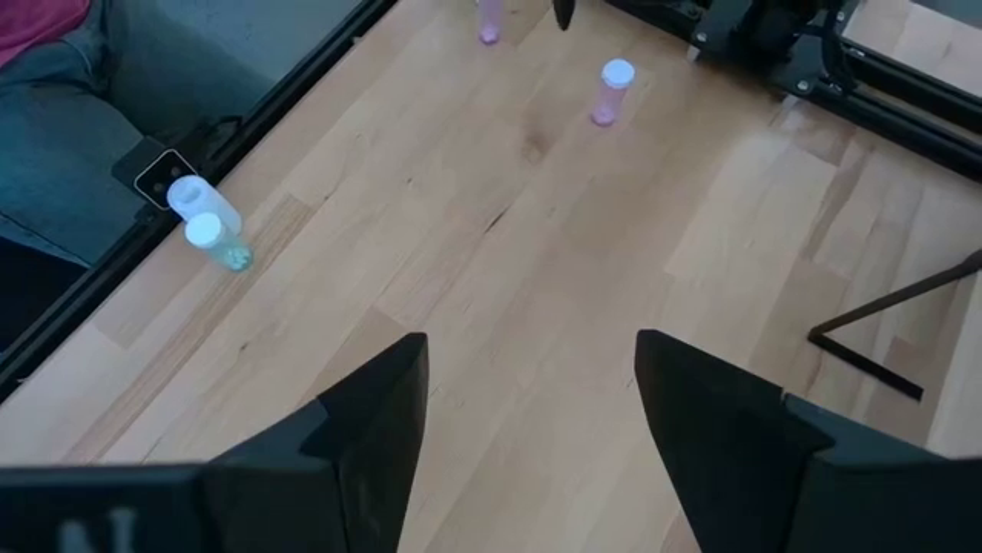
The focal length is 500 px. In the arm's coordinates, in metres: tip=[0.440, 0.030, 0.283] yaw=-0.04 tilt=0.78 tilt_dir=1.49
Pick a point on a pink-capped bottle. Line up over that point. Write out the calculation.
Pink-capped bottle: pixel (619, 69)
Where the gripper would land: (494, 455)
Offset right in the picture ≈ 0.107 m
Offset up in the picture ≈ 0.312 m
Picture right, in the arm's axes = (cos(yaw), sin(yaw)) = (cos(-0.04), sin(-0.04)) = (0.999, -0.040)
Picture up, in the arm's axes = (-sin(yaw), cos(yaw)) = (0.040, 0.999)
Move = offset right × picture right + offset up × picture up = 0.107 × (0.999, -0.040) + 0.312 × (0.040, 0.999) = (0.119, 0.307) m
Target = tip + move = (0.440, 0.030) + (0.119, 0.307) = (0.559, 0.337) m
Length of the move = √(0.119² + 0.307²) = 0.329 m
Already lined up (within 0.02 m)? 0.329 ≥ 0.02, so no
